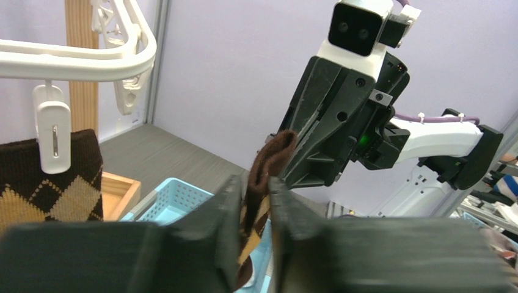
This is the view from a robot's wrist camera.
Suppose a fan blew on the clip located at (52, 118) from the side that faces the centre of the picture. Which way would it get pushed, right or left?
Left

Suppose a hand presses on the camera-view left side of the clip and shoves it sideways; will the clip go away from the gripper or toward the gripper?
Toward the gripper

